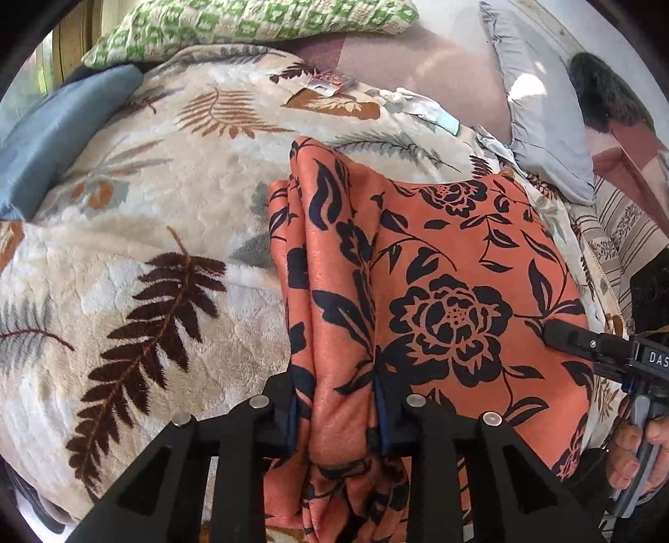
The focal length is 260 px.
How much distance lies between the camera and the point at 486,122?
437 mm

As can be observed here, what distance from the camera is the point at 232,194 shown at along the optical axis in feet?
0.659

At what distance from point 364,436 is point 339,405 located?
1.5 cm

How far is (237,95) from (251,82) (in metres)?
0.062

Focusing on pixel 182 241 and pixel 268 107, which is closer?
pixel 182 241

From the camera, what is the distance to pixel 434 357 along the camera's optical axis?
12.9cm

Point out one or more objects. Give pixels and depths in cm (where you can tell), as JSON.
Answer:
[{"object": "leaf-print fleece blanket", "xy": [138, 234], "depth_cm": 15.3}, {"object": "orange floral garment", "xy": [452, 267], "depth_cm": 15.6}, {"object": "grey pillow", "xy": [540, 109]}]

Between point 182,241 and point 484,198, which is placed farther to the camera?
point 484,198

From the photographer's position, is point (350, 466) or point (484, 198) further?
point (484, 198)

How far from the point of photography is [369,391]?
89 mm

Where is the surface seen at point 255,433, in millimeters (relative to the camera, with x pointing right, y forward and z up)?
(-24, 67, -44)

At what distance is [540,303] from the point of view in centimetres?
14.5

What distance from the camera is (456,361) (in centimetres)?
12.8

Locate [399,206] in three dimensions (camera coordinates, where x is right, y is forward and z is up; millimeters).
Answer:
(49, 181, 61)

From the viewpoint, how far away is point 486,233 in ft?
0.569

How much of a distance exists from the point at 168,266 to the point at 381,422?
6.33 inches

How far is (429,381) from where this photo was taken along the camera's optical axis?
12.2 cm

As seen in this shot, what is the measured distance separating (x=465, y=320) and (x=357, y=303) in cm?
7.9
